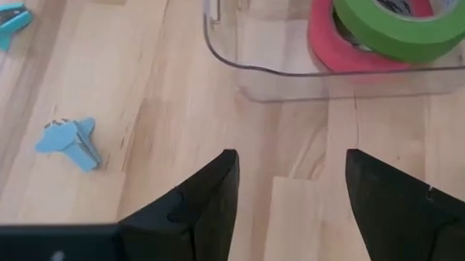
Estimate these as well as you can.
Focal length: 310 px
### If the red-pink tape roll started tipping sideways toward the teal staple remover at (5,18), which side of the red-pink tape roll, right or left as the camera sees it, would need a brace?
Left.

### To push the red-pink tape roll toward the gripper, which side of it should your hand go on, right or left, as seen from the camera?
Right.

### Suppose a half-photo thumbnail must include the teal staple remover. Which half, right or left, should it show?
Left.

